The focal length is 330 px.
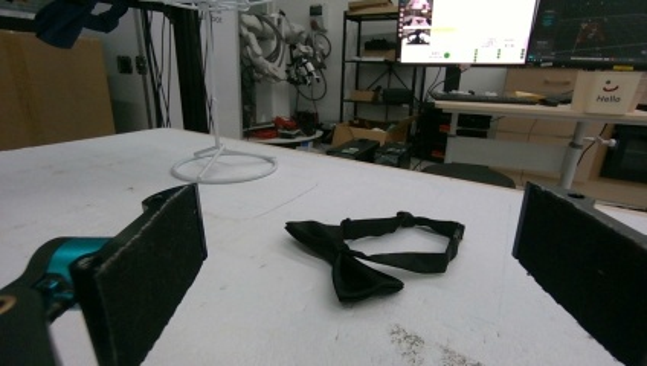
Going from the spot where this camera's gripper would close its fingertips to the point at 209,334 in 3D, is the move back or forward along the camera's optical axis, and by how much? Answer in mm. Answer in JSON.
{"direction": "forward", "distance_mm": 60}

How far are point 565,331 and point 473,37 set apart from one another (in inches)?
66.13

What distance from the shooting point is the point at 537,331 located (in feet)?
0.592

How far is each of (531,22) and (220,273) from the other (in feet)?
5.874

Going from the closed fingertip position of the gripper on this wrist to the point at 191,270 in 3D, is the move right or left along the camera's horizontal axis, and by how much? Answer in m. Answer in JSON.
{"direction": "left", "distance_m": 0.043}

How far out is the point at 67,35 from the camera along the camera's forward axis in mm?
317

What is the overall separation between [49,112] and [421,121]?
2.480 m

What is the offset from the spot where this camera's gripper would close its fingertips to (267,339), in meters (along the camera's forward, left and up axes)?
(0.059, 0.038, -0.075)

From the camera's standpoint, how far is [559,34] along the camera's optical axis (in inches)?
58.57

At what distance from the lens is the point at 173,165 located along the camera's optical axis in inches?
17.51

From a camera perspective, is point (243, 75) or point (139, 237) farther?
point (243, 75)

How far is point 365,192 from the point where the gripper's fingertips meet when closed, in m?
0.262

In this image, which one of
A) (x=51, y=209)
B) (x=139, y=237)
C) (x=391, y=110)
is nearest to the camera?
(x=139, y=237)

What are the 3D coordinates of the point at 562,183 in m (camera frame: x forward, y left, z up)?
(1.634, -1.186, -0.008)

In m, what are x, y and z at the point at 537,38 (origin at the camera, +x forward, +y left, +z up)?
(1.532, -0.998, 0.668)

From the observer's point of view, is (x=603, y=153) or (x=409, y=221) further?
(x=603, y=153)

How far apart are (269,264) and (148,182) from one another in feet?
0.764

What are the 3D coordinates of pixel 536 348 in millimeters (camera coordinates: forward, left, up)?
(169, -109, -86)

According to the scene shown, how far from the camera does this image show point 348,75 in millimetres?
3408

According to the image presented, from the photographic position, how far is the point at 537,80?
6.906ft

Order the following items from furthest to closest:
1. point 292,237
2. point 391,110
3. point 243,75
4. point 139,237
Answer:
point 391,110
point 243,75
point 292,237
point 139,237

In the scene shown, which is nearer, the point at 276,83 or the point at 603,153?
the point at 603,153

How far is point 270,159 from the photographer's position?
48.1 cm

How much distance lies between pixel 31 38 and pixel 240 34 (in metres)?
1.440

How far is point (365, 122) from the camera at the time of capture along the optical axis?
296.1cm

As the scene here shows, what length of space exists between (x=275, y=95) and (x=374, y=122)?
953 millimetres

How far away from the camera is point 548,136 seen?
2110 mm
